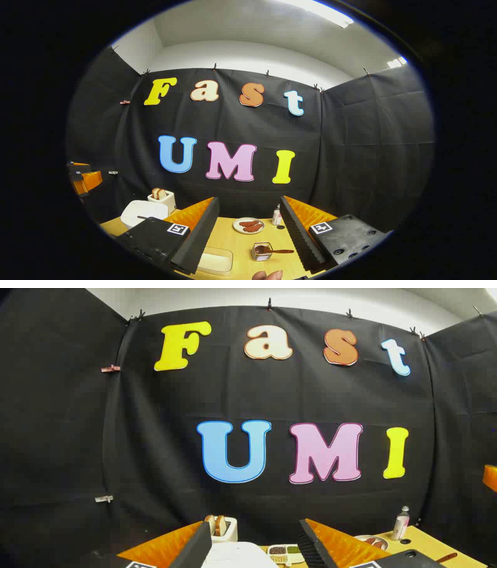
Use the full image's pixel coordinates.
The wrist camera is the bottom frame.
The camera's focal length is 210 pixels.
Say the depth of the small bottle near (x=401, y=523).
58.6 cm
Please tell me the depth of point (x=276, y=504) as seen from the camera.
82.8 cm
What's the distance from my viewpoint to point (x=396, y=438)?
83.4 cm
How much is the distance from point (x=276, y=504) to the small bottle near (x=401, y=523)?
59.7 cm
